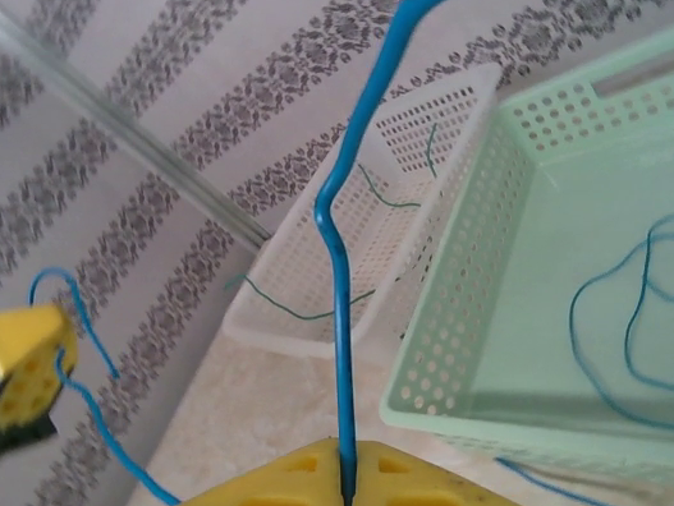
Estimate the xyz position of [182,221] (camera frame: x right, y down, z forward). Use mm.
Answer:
(-285, -57, 939)

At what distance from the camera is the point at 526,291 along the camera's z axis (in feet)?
1.40

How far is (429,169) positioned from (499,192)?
0.20m

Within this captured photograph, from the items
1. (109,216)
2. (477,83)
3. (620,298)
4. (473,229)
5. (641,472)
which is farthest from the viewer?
(109,216)

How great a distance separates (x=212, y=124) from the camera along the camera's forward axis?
83.8 centimetres

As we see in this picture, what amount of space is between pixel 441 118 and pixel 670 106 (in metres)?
0.24

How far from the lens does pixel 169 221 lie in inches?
36.27

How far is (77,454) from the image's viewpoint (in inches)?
28.62

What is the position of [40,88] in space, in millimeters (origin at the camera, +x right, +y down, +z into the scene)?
(-478, -264, 828)

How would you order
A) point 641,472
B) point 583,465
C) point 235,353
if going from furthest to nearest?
1. point 235,353
2. point 583,465
3. point 641,472

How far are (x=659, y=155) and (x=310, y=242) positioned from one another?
1.266ft

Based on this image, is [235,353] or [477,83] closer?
[477,83]

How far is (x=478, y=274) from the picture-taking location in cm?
43.3

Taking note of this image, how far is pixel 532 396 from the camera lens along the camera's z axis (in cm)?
35.9

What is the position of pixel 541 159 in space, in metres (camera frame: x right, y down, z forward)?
(0.209, -0.096, 0.513)

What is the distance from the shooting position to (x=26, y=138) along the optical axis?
0.80m

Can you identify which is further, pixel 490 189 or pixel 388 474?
pixel 490 189

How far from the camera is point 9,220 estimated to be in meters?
0.75

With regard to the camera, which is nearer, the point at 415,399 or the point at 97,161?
the point at 415,399

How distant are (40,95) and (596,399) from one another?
891mm

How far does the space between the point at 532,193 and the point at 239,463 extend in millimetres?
437

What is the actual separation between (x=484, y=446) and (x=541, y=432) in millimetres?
91

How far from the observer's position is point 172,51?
0.75 m
